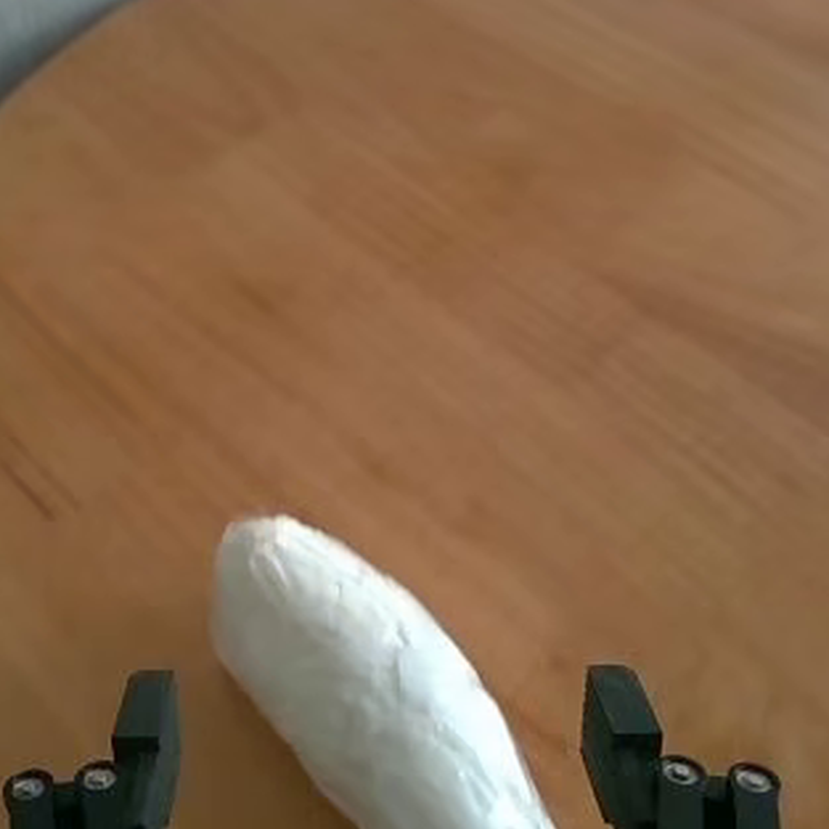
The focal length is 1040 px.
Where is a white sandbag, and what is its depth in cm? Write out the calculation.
Location: (348, 666)
Endpoints: (316, 783), (469, 665)
Size in the image = sqrt((469 - 316)**2 + (783 - 665)**2) = 193 px
Actual size ~ 4.4 cm
Distance = focal length * actual size / size in the image = 1040 * 4.4 / 193 = 23.7 cm
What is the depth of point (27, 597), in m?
0.30
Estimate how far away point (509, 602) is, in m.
0.29
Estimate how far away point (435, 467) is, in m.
0.32
